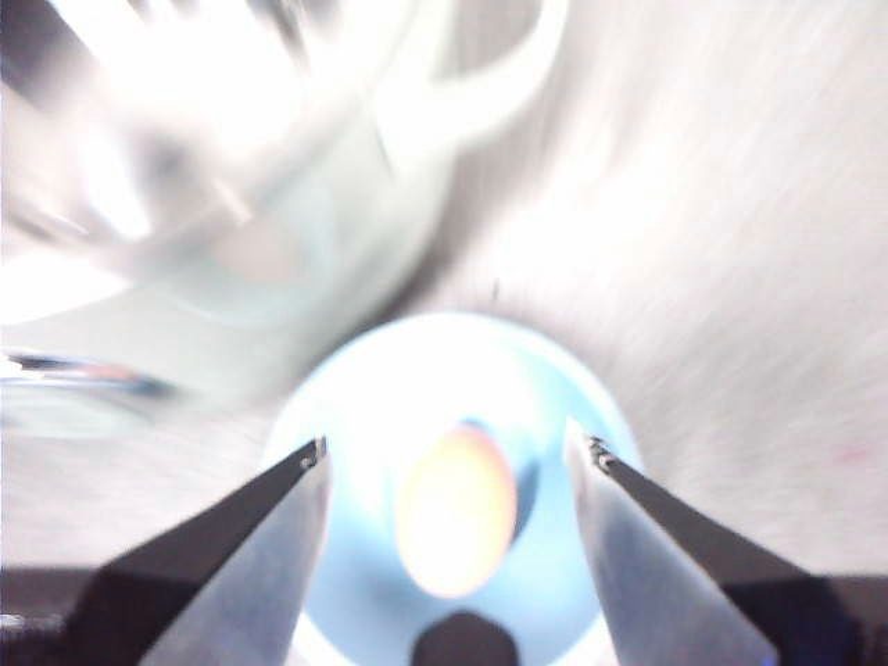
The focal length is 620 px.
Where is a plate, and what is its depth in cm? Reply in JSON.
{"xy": [347, 403], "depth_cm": 22.0}
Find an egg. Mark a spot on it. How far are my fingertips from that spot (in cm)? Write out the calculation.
Where the fingertips would meet: at (454, 451), depth ≈ 13.4 cm
Egg: at (458, 511), depth ≈ 21.2 cm
Forward = object depth − fingertip depth = 21.2 − 13.4 = 7.8 cm
Right of the fingertips ≈ 0.1 cm
Down from the fingertips ≈ 3.5 cm
Total distance = √(forward² + right² + down²) = √(7.8² + 0.1² + 3.5²) = 8.5 cm
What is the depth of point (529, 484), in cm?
24.4
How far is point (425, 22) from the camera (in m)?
0.151
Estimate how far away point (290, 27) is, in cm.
26.6
